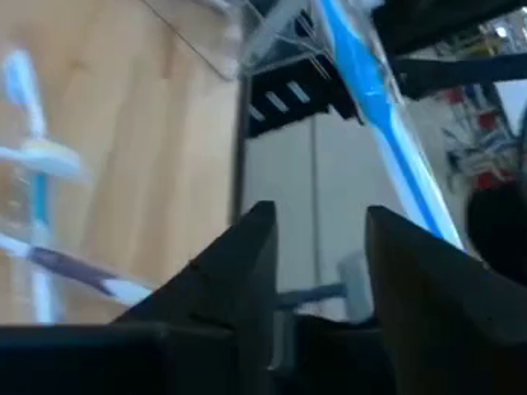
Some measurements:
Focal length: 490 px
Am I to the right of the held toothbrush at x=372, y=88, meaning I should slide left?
No.
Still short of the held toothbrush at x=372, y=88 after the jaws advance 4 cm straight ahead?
Yes.
